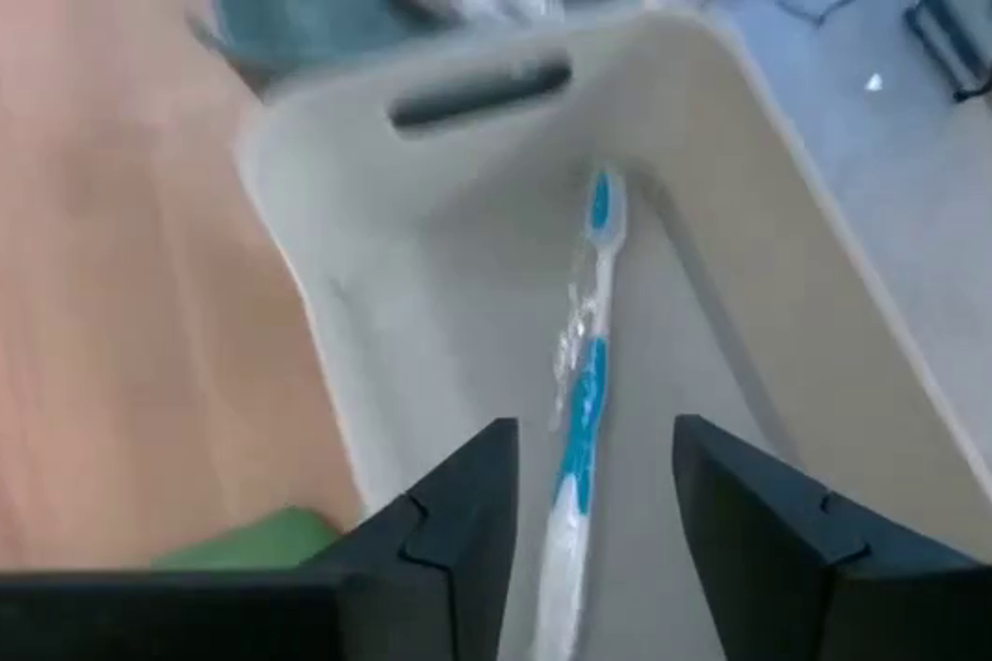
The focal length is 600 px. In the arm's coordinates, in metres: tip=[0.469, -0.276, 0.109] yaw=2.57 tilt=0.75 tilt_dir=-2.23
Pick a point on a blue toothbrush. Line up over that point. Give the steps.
Blue toothbrush: pixel (582, 388)
Where the gripper would land: (560, 497)
Gap right in the image ~ 0.008 m
Gap up in the image ~ 0.037 m
Image right, in the arm's axes = (cos(yaw), sin(yaw)) = (cos(2.57), sin(2.57)) = (-0.841, 0.541)
Image up, in the arm's axes = (-sin(yaw), cos(yaw)) = (-0.541, -0.841)
Move = gap right * image right + gap up * image up = 0.008 * (-0.841, 0.541) + 0.037 * (-0.541, -0.841) = (-0.027, -0.027) m
Target = tip + move = (0.469, -0.276) + (-0.027, -0.027) = (0.442, -0.303) m
Length of the move = sqrt((-0.027)**2 + (-0.027)**2) = 0.038 m
Lined up before moving (within 0.02 m)? 0.038 >= 0.02, so no
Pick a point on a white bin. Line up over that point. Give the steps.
White bin: pixel (498, 242)
Where the gripper would land: (560, 497)
Gap right in the image ~ -0.023 m
Gap up in the image ~ 0.093 m
Image right, in the arm's axes = (cos(yaw), sin(yaw)) = (cos(2.57), sin(2.57)) = (-0.841, 0.541)
Image up, in the arm's axes = (-sin(yaw), cos(yaw)) = (-0.541, -0.841)
Move = gap right * image right + gap up * image up = -0.023 * (-0.841, 0.541) + 0.093 * (-0.541, -0.841) = (-0.031, -0.091) m
Target = tip + move = (0.469, -0.276) + (-0.031, -0.091) = (0.438, -0.367) m
Length of the move = sqrt((-0.031)**2 + (-0.091)**2) = 0.096 m
Lined up before moving (within 0.02 m)? 0.096 >= 0.02, so no
